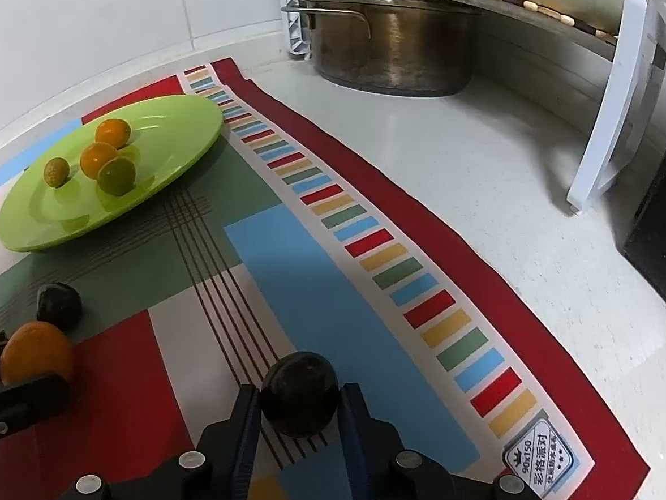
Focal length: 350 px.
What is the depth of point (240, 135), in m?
0.261
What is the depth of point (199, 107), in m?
0.266
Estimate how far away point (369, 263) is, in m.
0.169
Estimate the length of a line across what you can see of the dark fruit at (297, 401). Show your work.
Real span ≈ 3.1 cm
Opposite edges: (284, 435), (316, 353)
Apparent span = sqrt((316 - 284)^2 + (435 - 353)^2) = 88 px
